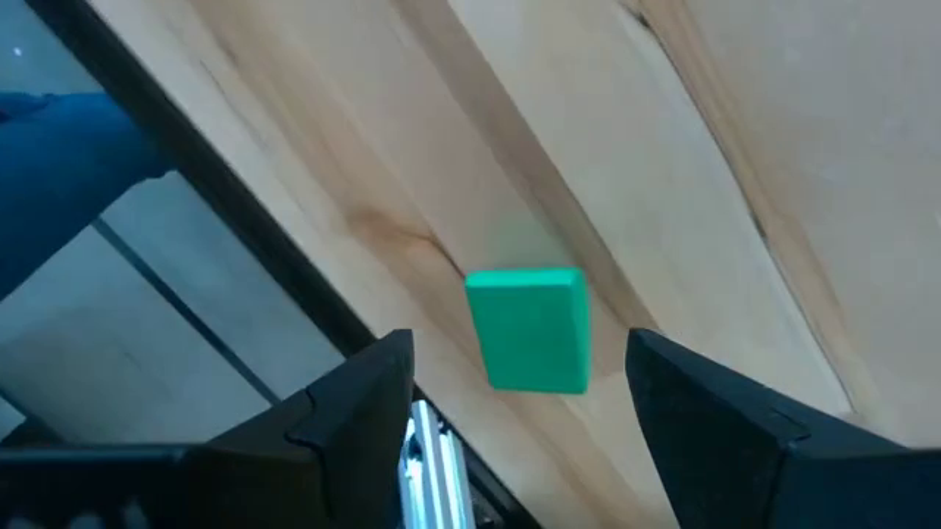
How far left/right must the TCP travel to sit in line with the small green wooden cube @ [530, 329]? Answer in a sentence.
For the fingers to line up with the small green wooden cube @ [530, 329], the hand should shift 0.5 cm right.
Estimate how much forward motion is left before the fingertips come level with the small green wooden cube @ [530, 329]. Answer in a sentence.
Depth-wise, along the approach, the small green wooden cube @ [530, 329] lies in front of the fingers by 3.7 cm.
